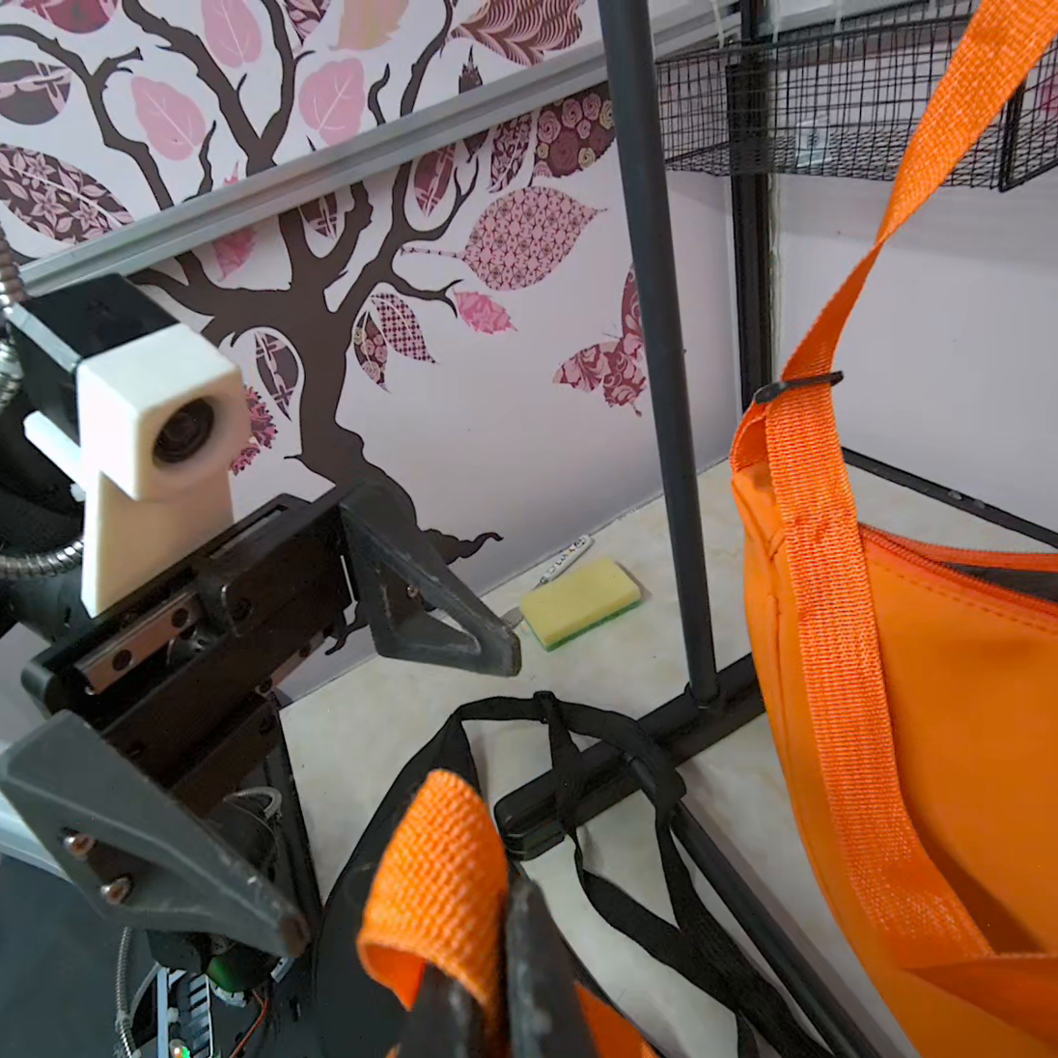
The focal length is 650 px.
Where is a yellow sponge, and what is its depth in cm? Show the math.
Position in the image: (588, 597)
Endpoints: (531, 626), (627, 575)
Size in pixels = √((627 − 531)² + (626 − 575)²) = 109 px
Actual size ≈ 11.8 cm
Distance = focal length × actual size / size in pixels = 650 × 11.8 / 109 = 70.4 cm
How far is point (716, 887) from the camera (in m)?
0.437
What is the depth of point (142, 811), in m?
0.160
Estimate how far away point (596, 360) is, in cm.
78.3
